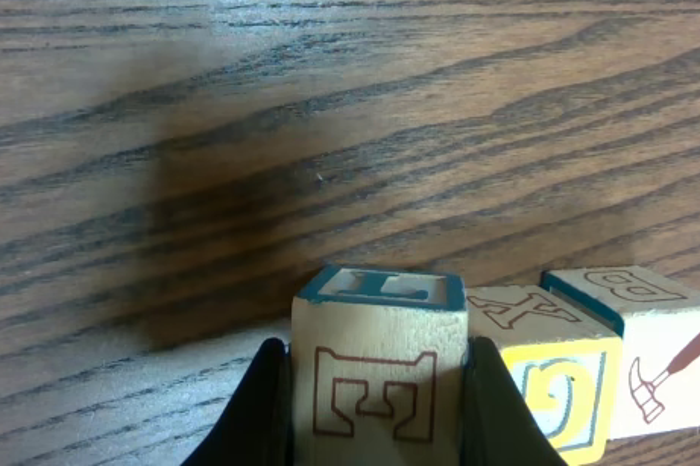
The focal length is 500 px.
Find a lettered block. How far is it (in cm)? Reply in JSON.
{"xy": [558, 346], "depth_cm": 9.6}
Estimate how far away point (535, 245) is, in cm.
12.7
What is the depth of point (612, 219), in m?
0.132
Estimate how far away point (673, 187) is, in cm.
13.6
